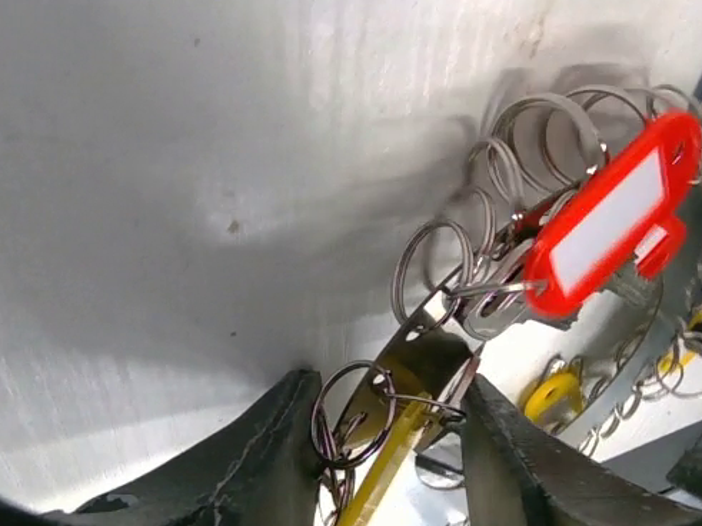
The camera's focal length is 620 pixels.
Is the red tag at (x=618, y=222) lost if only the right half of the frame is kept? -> No
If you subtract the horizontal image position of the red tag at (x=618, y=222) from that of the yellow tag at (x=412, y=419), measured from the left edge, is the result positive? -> No
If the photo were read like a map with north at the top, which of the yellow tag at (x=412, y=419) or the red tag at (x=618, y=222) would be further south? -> The yellow tag
